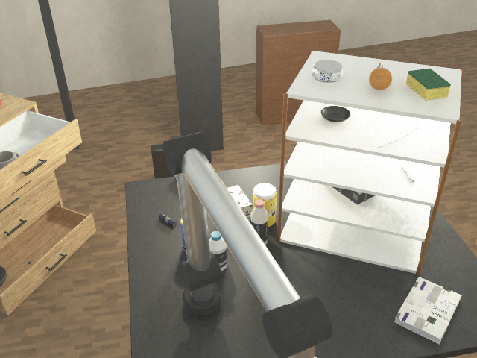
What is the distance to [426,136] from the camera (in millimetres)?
1492

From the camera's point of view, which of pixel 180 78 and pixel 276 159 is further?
pixel 276 159

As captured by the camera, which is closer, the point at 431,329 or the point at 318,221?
the point at 431,329

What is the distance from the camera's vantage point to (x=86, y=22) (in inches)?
160.55

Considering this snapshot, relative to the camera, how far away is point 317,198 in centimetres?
169.6

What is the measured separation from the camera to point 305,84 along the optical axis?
1467 mm

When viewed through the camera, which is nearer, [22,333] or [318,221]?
[318,221]

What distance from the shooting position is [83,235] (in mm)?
2804

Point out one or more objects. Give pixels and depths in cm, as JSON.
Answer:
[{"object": "book", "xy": [428, 309], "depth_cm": 147.7}, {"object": "can", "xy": [327, 71], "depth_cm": 145.6}]

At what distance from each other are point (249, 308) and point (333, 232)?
1.393 ft

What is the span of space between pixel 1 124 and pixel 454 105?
196.0cm

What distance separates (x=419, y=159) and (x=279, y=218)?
480 mm

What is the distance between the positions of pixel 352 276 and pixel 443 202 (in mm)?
1732

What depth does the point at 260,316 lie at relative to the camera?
1.49 metres

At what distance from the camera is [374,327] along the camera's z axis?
1456 mm

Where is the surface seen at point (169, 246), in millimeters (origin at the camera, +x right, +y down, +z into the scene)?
(-227, 222, 1728)

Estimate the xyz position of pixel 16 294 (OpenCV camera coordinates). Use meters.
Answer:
(-1.037, 0.542, 2.451)

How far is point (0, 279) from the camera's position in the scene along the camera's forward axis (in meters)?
2.61
